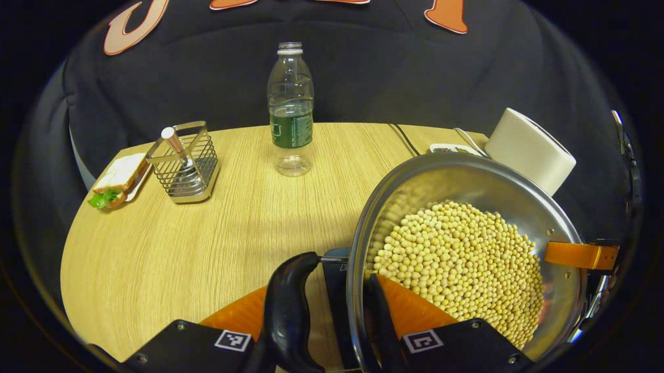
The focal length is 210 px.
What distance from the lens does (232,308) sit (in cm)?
8.3

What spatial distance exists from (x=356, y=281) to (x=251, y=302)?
0.060 m

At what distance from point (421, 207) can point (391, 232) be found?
4.2 centimetres

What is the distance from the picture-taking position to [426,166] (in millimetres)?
154

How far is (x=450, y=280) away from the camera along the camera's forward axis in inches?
5.34

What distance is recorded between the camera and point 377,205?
0.126 m

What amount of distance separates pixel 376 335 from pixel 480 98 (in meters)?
0.605

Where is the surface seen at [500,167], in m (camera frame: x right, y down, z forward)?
(0.179, -0.025, 0.164)

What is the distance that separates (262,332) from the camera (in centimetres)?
6.7

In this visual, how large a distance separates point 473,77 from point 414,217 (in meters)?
0.485

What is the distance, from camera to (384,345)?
6.1 cm

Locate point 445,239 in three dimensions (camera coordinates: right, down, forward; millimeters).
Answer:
(102, 53, 159)

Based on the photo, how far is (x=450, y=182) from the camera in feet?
0.569

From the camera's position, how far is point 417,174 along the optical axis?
0.151 metres
